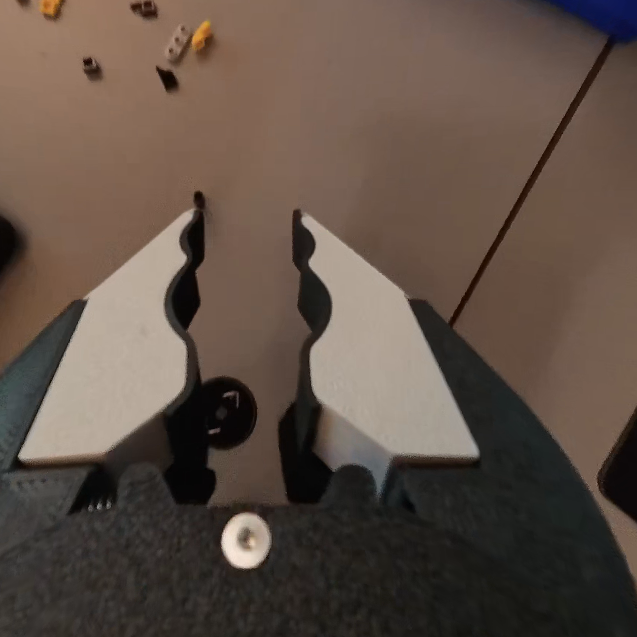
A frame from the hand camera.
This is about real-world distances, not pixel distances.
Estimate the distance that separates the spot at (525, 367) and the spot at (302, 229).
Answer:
~6.9 inches
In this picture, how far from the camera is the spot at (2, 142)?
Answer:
~7.4 inches
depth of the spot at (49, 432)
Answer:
~2.5 inches
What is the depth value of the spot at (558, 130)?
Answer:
~10.3 inches
